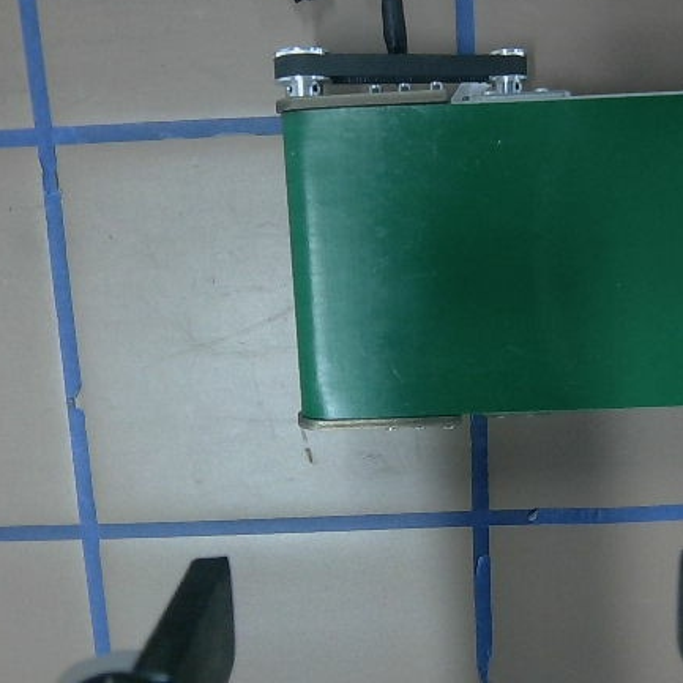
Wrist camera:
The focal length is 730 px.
Work out how far left or right the belt is from the claw. Answer in cm. Answer in JSON. Count right as positive.
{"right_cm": 8.1}

